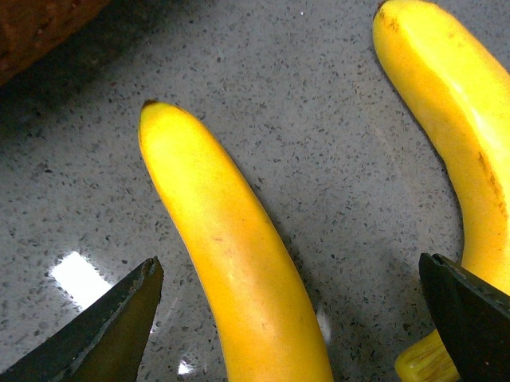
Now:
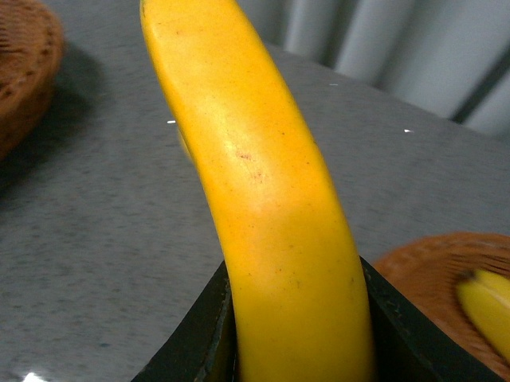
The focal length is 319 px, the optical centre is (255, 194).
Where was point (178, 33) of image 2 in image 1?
moved
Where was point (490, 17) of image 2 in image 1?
out of view
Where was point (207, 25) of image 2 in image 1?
moved
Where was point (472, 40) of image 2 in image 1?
out of view
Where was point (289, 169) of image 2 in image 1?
moved
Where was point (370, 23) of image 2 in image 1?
out of view
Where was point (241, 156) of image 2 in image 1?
moved
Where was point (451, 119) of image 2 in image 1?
out of view
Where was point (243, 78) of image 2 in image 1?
moved
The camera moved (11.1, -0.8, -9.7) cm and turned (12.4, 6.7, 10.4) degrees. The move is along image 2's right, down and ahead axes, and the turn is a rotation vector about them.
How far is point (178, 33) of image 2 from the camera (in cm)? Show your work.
In image 1: it moved, so can't triangulate
Estimated depth ≈ 8.4 cm
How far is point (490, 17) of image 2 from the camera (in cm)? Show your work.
In image 1: out of view, so can't triangulate
Estimated depth ≈ 29.1 cm
